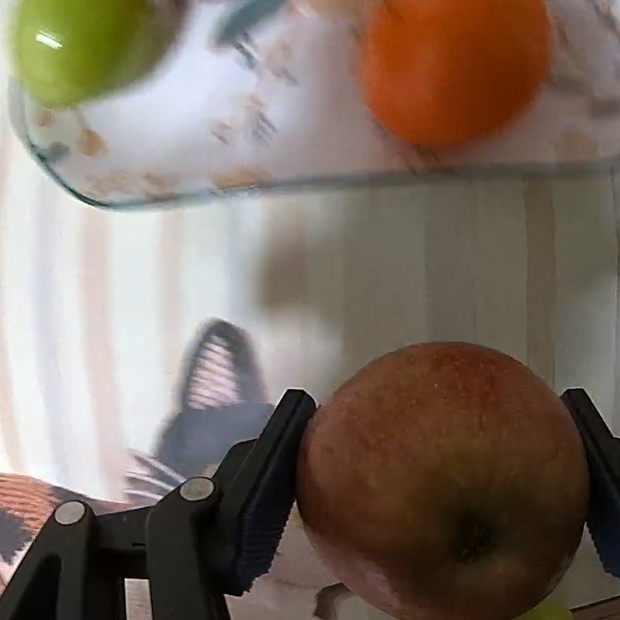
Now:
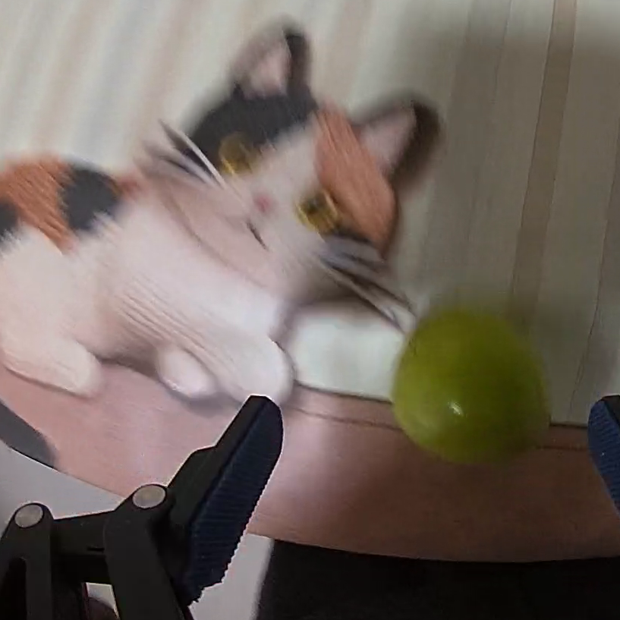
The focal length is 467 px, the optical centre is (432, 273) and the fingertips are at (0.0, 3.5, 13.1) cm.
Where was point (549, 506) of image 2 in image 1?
out of view
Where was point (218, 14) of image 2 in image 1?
[134, 317]
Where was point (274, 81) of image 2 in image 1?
[223, 389]
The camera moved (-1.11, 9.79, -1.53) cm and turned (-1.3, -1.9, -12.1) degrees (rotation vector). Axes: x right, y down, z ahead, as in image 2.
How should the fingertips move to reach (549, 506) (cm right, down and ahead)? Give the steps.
Match in image 1: out of view, so can't triangulate
Depth by eye: about 18.2 cm
Right of the camera: about 5.1 cm
Down from the camera: about 10.2 cm
Offset = (right, down, depth) - fingertips = (5.1, 10.2, 18.2) - (0.0, 3.5, 13.1) = (5.1, 6.7, 5.1) cm
Would the fingertips close on that exact spot? no
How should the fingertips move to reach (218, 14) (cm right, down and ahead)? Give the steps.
Match in image 1: (134, 317)
Lens distortion: too large to triangulate
Depth by eye: about 15.8 cm
Right of the camera: about -9.0 cm
Down from the camera: about -10.9 cm
Offset = (right, down, depth) - fingertips = (-9.0, -10.9, 15.8) - (0.0, 3.5, 13.1) = (-9.0, -14.4, 2.7) cm
Would the fingertips close on that exact spot? no
